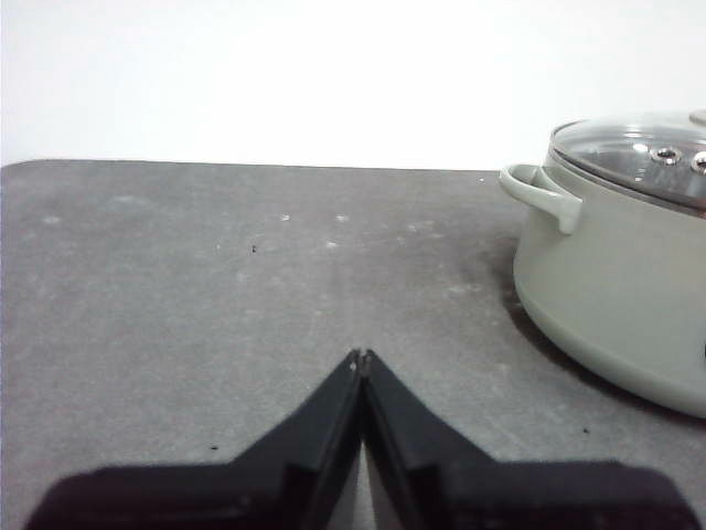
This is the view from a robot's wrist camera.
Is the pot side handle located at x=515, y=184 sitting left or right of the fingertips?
Easy: right.
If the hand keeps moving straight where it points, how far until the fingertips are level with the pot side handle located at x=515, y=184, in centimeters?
About 22.0 centimeters.
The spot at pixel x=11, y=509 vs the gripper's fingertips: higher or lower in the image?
The spot at pixel x=11, y=509 is lower in the image.
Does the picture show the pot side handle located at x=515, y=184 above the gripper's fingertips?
Yes.
